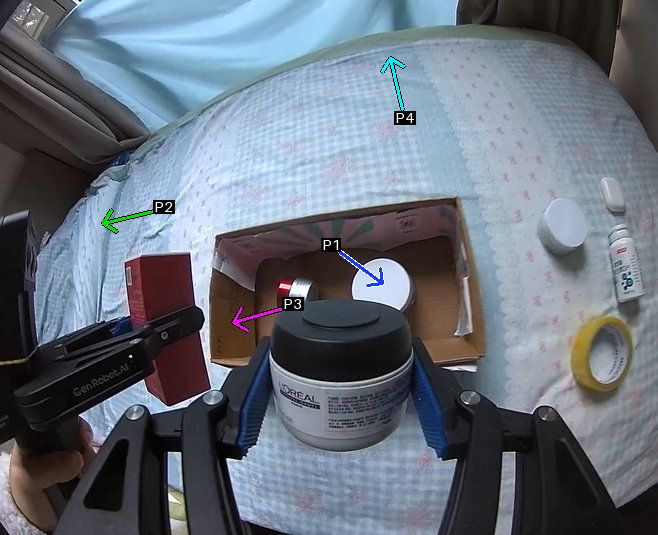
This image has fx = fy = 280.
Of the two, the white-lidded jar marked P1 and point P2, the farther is point P2.
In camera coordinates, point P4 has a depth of 45 cm.
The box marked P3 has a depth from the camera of 36 cm.
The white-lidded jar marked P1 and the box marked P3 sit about 20 cm from each other.
